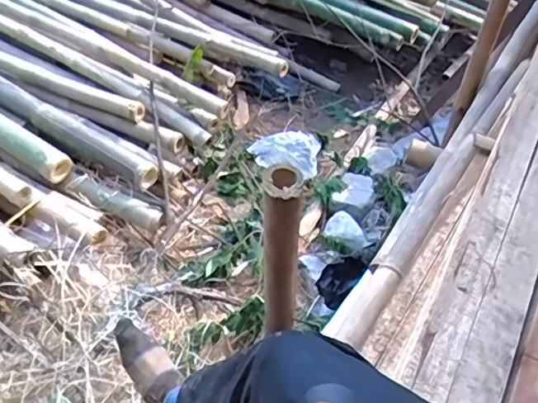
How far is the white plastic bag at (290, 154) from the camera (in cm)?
188.3
